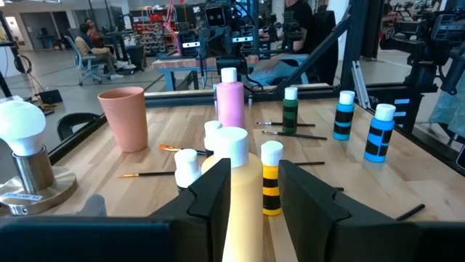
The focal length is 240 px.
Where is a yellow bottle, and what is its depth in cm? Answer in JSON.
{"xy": [244, 233], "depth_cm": 18.5}
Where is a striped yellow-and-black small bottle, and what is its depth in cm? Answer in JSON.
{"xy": [272, 148], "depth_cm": 28.4}
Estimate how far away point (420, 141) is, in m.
0.468
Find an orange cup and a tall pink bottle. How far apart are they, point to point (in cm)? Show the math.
Orange cup: pixel (121, 100), depth ≈ 43.3 cm
Tall pink bottle: pixel (229, 88), depth ≈ 40.6 cm
Gap across the image ≈ 20.1 cm
Depth gap = 43.3 - 40.6 = 2.7 cm
Straight-line distance = √(gap across the image² + depth gap²) = √(20.1² + 2.7²) = 20.3 cm
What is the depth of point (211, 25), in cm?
54.6
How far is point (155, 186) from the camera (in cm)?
38.9
